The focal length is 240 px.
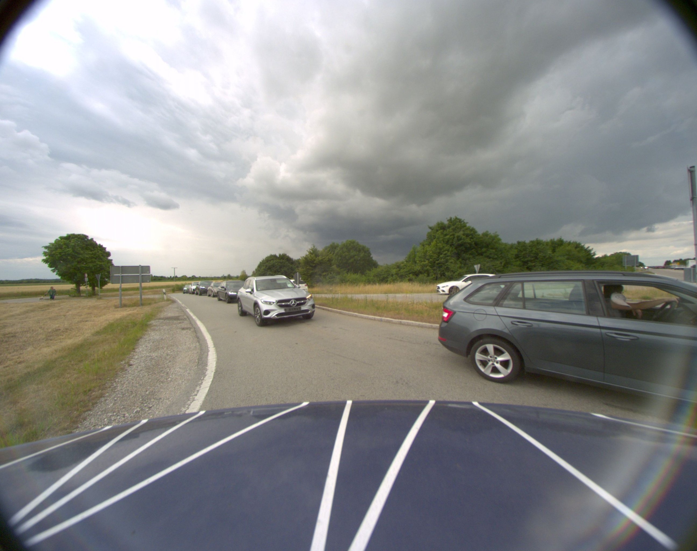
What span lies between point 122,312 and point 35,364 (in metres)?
11.9

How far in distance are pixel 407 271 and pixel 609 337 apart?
3110 centimetres

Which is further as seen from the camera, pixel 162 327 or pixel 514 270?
pixel 514 270

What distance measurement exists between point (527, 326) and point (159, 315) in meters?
15.0

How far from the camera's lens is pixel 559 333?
2.78m

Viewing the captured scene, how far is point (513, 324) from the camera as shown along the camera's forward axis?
121 inches

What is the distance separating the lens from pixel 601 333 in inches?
101

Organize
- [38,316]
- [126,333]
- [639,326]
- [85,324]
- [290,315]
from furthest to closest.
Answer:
1. [38,316]
2. [85,324]
3. [126,333]
4. [290,315]
5. [639,326]

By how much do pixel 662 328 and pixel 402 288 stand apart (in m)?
20.3

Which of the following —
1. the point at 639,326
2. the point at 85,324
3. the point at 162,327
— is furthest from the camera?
the point at 85,324

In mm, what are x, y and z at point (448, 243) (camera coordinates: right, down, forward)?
(13781, -4777, 34037)

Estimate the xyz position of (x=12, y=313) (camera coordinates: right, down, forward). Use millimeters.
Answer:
(-21542, 2262, 15618)

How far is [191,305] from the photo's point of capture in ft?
54.4

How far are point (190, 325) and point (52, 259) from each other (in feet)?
117

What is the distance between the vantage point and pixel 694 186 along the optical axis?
450 cm

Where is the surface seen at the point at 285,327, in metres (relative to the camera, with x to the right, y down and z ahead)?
(-2.14, 1.61, 8.13)

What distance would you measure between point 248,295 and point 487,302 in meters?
7.33

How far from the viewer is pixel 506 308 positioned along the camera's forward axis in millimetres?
3196

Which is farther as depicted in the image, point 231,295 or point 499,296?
point 231,295

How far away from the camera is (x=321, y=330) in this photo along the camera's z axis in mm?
7457

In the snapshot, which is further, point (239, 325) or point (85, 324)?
point (85, 324)

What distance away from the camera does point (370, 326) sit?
7.60m

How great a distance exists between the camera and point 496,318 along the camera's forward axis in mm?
3297
